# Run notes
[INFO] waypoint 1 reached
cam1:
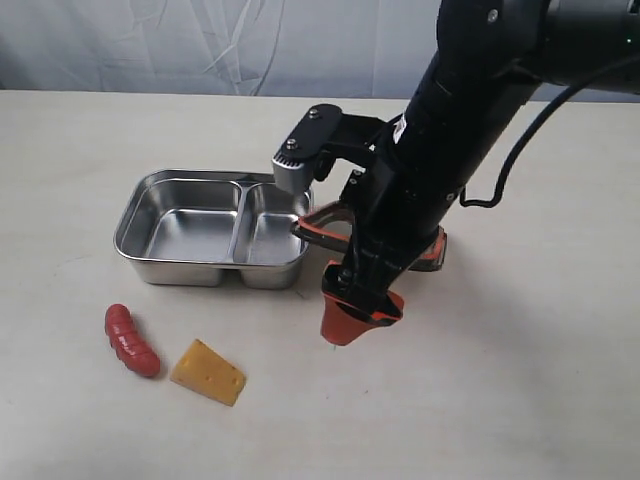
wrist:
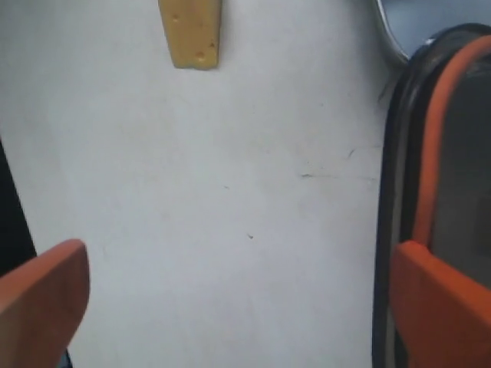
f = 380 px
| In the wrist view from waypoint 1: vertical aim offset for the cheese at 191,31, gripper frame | Up: 69 millimeters |
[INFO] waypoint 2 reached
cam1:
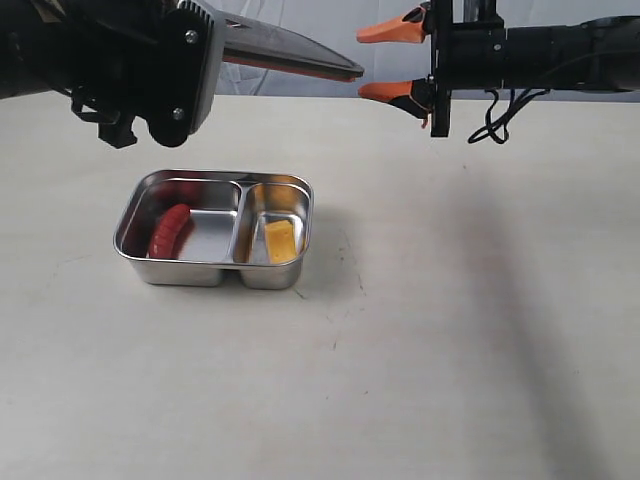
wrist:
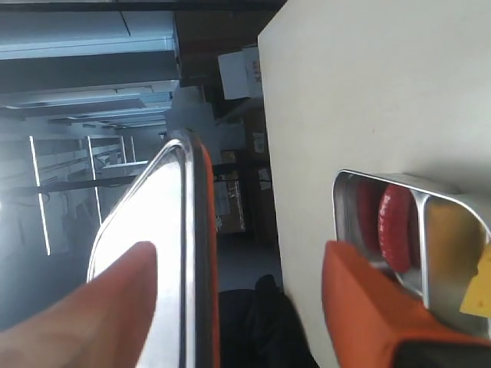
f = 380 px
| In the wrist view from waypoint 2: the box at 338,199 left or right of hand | Right |
